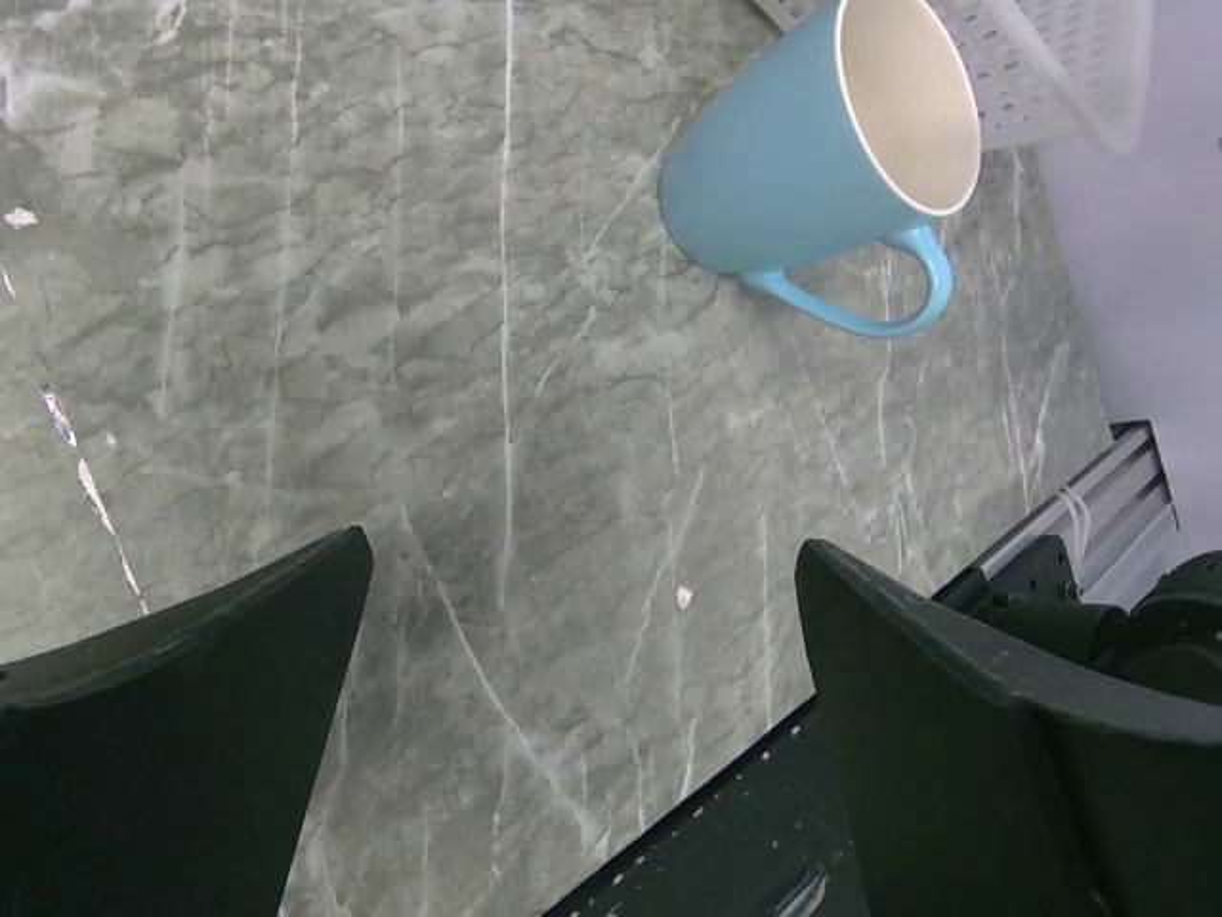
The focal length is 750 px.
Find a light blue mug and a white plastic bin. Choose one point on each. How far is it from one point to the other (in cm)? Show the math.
Light blue mug: at (833, 151), depth ≈ 23.8 cm
White plastic bin: at (1058, 67), depth ≈ 31.1 cm
Gap across the image ≈ 13.5 cm
Depth gap = 31.1 − 23.8 = 7.3 cm
Distance = √(gap across the image² + depth gap²) = √(13.5² + 7.3²) = 15.3 cm
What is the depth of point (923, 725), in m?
0.088
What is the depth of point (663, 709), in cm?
29.2
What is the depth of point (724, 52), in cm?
35.1
